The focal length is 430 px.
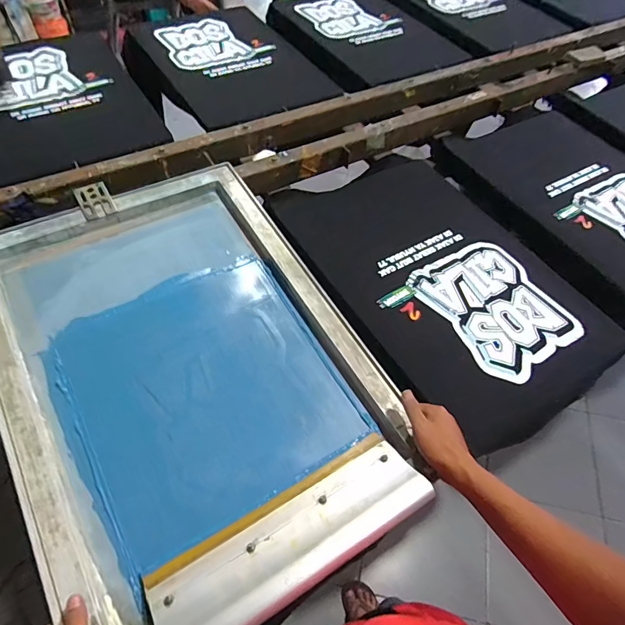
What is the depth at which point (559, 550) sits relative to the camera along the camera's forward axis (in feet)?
1.38

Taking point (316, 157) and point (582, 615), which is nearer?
point (582, 615)

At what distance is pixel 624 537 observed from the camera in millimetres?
1394

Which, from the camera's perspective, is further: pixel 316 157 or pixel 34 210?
pixel 316 157

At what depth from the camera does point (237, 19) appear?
1418 millimetres

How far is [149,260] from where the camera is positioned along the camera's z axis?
2.410ft

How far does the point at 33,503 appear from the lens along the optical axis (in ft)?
1.61

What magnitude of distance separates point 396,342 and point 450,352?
92 millimetres

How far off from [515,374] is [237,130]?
0.77 m

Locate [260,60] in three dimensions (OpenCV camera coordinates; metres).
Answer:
(-0.148, -0.724, 1.269)

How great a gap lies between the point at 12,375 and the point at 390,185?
2.717ft

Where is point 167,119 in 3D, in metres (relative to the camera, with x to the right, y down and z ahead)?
(-0.450, -0.595, 1.361)

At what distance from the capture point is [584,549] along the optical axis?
15.98 inches

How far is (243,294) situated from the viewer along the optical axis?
2.294 ft

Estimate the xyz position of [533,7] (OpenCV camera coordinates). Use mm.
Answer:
(949, -1298, 1871)

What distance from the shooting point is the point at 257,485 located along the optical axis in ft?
1.79

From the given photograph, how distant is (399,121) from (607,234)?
535mm

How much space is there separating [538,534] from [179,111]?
4.604 ft

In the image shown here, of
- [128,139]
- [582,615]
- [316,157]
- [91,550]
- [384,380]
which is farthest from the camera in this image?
[128,139]

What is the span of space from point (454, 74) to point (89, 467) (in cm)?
127.8

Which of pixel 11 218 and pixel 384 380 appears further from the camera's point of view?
pixel 11 218

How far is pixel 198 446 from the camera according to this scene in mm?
571

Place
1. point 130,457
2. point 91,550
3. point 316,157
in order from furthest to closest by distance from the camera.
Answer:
point 316,157, point 130,457, point 91,550
